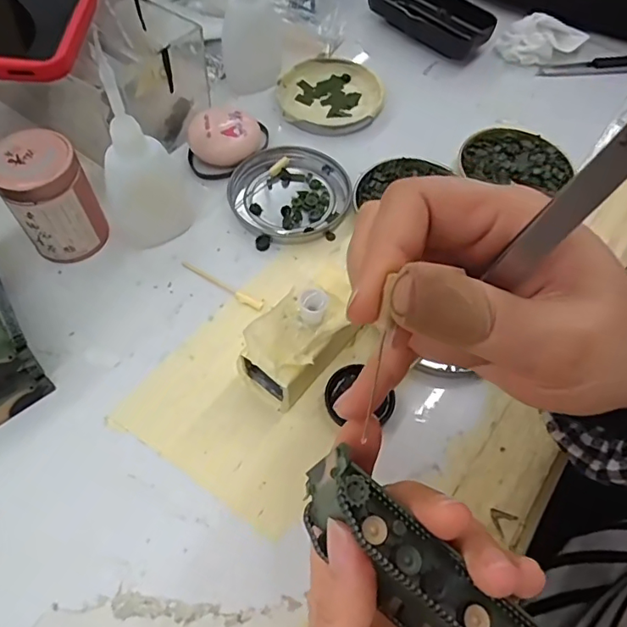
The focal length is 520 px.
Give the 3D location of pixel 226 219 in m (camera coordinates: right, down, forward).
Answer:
(-0.056, -0.061, 0.336)

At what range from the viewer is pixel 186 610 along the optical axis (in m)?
0.225

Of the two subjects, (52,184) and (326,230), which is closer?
(52,184)

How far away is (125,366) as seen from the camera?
11.11 inches

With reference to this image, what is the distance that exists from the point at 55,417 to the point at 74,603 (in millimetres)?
89

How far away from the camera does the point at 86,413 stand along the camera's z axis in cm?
26.9

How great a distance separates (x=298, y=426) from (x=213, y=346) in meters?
0.066

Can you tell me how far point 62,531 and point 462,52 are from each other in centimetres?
43.7

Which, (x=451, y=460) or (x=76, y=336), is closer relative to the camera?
(x=451, y=460)

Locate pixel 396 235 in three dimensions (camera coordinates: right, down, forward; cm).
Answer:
(2.4, -2.2, 14.9)

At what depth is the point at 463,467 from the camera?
260 millimetres

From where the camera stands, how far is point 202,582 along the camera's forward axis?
231mm

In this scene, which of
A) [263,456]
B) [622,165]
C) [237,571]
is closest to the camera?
[622,165]

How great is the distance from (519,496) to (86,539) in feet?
0.675

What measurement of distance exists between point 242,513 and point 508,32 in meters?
0.433

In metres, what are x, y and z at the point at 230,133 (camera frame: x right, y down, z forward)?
(-0.056, -0.121, 0.348)

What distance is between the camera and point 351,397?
173 mm

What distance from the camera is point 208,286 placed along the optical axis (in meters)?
0.310

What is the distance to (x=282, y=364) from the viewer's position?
0.246 meters

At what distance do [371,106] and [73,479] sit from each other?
32.5cm

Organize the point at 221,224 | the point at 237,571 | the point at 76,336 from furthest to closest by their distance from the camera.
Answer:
the point at 221,224 > the point at 76,336 > the point at 237,571

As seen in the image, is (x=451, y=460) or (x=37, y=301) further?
(x=37, y=301)

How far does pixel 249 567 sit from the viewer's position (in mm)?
234
